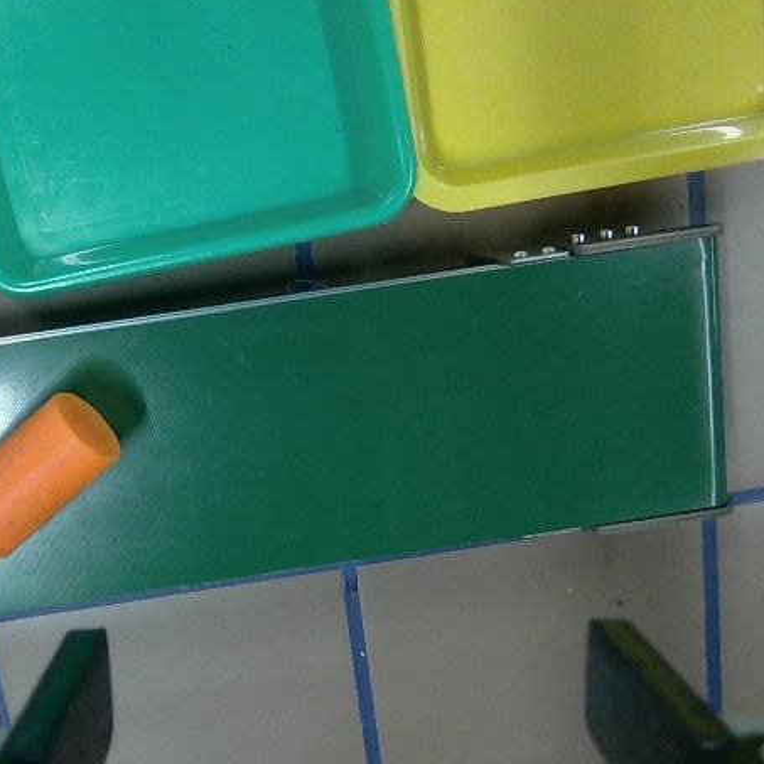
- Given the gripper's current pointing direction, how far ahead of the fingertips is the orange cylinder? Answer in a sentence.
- Along the tool axis, the orange cylinder sits beyond the tool tip by 224 mm.
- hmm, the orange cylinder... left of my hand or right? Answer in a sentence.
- In this image, the orange cylinder sits on the gripper's left.
